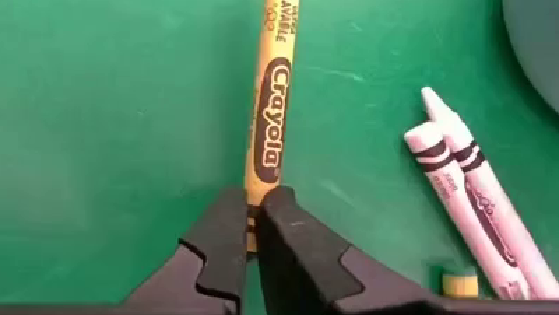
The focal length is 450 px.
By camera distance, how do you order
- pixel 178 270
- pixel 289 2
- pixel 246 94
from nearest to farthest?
pixel 178 270 → pixel 289 2 → pixel 246 94

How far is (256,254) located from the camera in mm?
103

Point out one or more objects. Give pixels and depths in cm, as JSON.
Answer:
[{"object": "yellow crayon", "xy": [270, 95], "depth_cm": 10.4}]

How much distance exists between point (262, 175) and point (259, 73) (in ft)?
0.077

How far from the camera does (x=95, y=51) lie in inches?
4.44

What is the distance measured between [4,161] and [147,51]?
46mm

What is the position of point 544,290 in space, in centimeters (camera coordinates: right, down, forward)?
(7.2, 3.7, 13.9)

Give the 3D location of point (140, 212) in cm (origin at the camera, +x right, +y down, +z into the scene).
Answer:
(-3.6, 1.4, 11.4)

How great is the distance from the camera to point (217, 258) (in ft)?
0.231

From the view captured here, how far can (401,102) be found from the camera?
139 millimetres

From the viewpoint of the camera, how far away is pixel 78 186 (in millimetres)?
109

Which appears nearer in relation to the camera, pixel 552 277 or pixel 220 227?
pixel 220 227

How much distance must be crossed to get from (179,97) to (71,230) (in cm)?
4.4

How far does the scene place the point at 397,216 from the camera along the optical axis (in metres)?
0.136

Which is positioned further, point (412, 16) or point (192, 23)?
point (412, 16)

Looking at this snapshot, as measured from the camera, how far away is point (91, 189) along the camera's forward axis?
0.361 feet

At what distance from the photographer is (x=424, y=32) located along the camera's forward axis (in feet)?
0.471

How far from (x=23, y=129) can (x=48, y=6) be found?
0.033 meters
